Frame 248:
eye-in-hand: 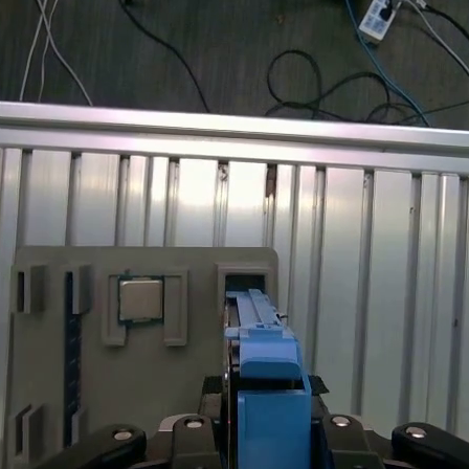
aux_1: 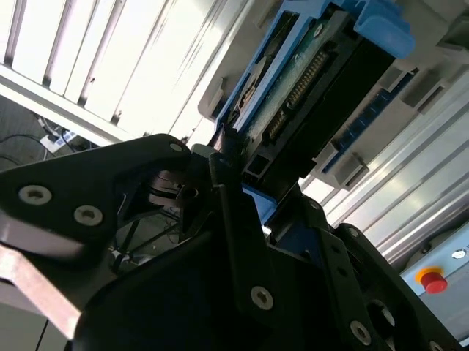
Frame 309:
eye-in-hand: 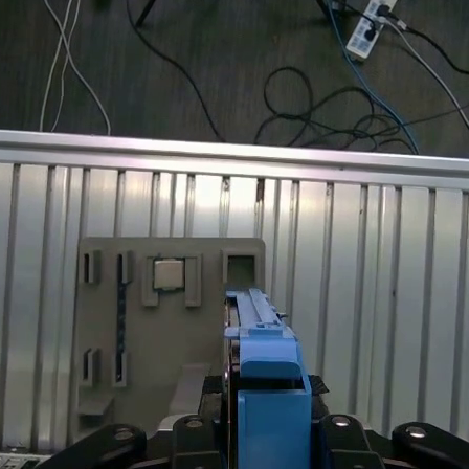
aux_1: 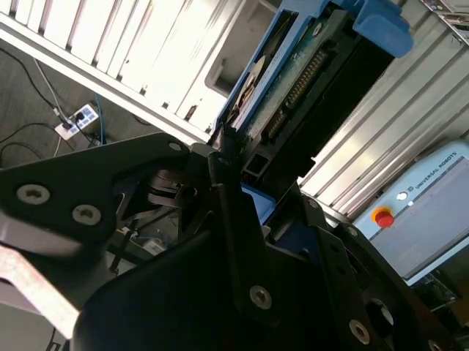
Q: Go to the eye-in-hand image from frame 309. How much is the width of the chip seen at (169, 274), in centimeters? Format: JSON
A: {"value_cm": 3.3}
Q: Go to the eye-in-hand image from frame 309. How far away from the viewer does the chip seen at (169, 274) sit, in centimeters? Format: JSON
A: {"value_cm": 45.6}
